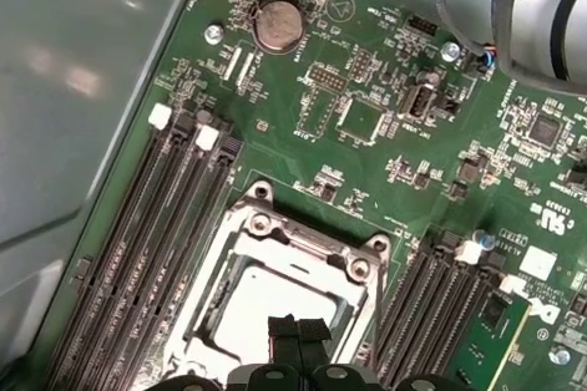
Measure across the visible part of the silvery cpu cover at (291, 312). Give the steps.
Actual size ~ 8.1 cm
Opposite edges: (198, 271), (369, 347)
Apparent size = sqrt((369 - 198)**2 + (347 - 271)**2) = 187 px
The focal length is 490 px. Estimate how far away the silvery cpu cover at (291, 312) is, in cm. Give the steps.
Depth = focal length * actual size / apparent size = 490 * 8.1 / 187 = 21.2 cm
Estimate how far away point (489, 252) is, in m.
0.195
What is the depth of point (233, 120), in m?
0.211
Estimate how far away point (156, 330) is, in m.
0.213
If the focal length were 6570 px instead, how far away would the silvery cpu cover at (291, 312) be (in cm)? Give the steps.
Depth = focal length * actual size / apparent size = 6570 * 8.1 / 187 = 284.6 cm
